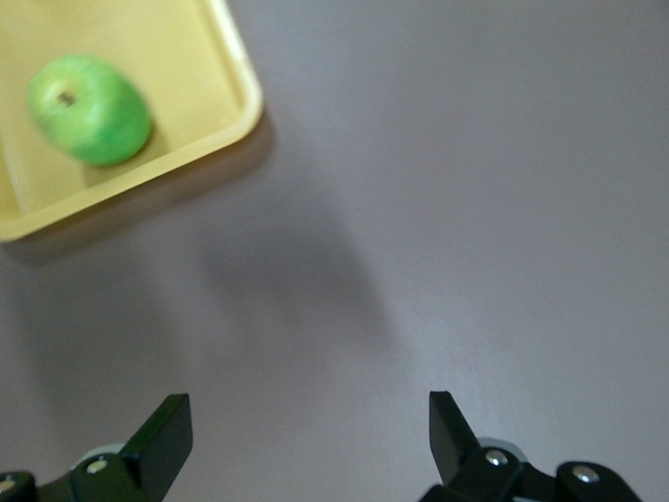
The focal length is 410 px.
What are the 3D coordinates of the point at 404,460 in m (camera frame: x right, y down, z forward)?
(0.051, 0.157, 0.303)

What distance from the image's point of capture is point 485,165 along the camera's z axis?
33.1 cm

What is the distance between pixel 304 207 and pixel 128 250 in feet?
0.516

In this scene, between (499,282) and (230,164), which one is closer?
(499,282)

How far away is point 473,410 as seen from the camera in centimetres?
30.4

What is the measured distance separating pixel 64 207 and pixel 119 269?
0.065 meters

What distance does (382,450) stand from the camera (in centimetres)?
30.6

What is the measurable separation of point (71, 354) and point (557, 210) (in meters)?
0.417

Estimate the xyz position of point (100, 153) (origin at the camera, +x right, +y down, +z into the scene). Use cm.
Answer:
(-18.4, -7.7, 31.2)

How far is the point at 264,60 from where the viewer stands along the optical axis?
0.362 m

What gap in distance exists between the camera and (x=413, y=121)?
34.2 centimetres

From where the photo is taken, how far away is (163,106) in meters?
0.360

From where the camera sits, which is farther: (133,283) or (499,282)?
(133,283)

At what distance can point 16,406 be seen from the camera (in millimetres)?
335

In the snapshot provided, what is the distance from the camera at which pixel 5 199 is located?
34.6 cm

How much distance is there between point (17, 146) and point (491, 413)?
465 mm

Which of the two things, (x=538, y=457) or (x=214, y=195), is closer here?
(x=538, y=457)
